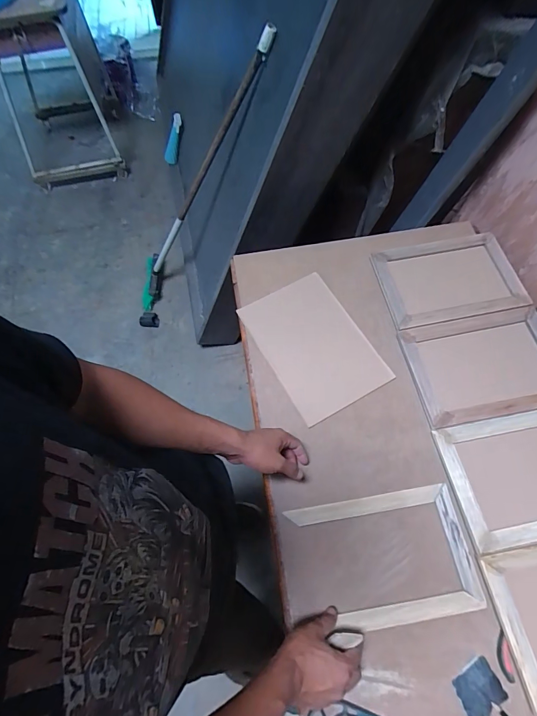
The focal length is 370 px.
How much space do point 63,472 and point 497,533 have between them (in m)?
0.669

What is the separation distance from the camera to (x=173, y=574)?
35.1 cm

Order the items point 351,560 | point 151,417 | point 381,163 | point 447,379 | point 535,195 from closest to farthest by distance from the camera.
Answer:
point 151,417
point 351,560
point 447,379
point 535,195
point 381,163

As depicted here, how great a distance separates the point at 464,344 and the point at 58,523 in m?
0.759

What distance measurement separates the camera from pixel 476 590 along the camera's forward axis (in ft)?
1.938

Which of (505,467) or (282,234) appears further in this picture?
(282,234)

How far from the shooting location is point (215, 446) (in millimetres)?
535

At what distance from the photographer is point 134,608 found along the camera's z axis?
288 mm

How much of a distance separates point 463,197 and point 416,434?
0.761 m

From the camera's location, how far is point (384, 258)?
2.738 feet

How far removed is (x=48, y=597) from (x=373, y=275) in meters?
0.771

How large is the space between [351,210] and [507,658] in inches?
42.60

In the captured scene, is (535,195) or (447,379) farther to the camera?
(535,195)

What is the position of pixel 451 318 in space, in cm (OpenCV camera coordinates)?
(38.6, -8.2, 77.3)

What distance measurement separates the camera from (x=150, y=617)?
30.2 cm

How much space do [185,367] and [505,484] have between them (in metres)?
1.231

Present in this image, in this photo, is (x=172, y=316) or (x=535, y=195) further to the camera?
(x=172, y=316)

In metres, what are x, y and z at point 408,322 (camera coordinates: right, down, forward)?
(0.293, -0.075, 0.771)

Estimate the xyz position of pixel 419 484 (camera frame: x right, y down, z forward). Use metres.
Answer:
(0.269, 0.226, 0.655)

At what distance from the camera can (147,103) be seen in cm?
223.0

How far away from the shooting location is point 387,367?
75.6 cm

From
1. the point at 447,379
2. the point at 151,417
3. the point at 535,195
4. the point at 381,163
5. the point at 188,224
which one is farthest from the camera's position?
the point at 188,224

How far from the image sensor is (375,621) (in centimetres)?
57.5
